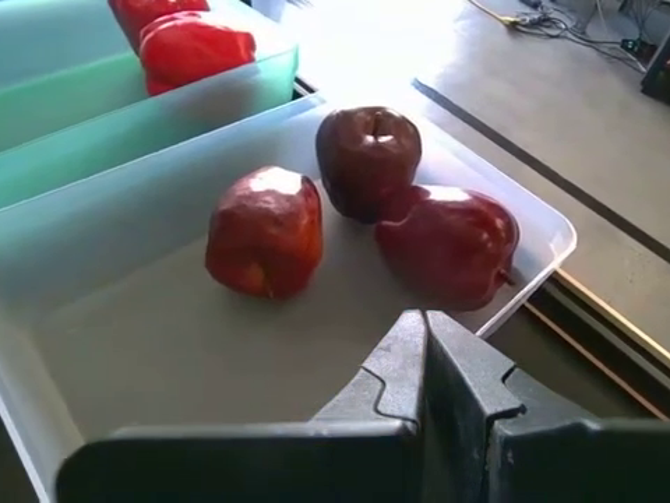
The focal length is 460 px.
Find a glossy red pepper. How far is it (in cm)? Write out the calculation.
Pixel: (194, 48)
Opposite edges: (142, 61), (234, 30)
Span in the image = √((234 − 142)² + (61 − 30)²) = 97 px
True span ≈ 6.7 cm
Depth = focal length × true span / span in the image = 460 × 6.7 / 97 = 31.8 cm
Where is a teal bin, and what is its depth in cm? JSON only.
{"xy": [6, 176], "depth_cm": 23.1}
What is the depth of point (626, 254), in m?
1.574
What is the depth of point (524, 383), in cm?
6.9
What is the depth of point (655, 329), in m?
1.385
